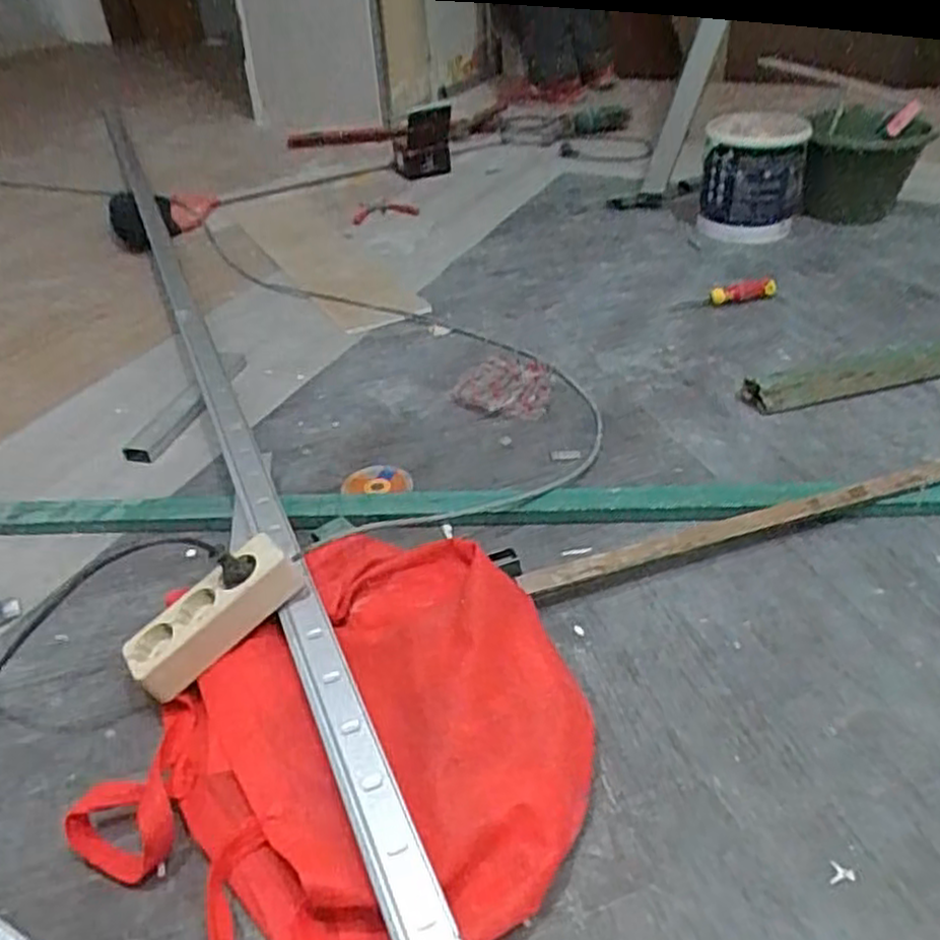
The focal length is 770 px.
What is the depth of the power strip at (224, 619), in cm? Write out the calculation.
Edge pixels: (135, 681), (285, 553)
Real span ≈ 17.0 cm
Span in pixels = √((285 − 135)² + (681 − 553)²) = 197 px
Depth = focal length × real span ÷ span in pixels = 770 × 17.0 ÷ 197 = 66.4 cm
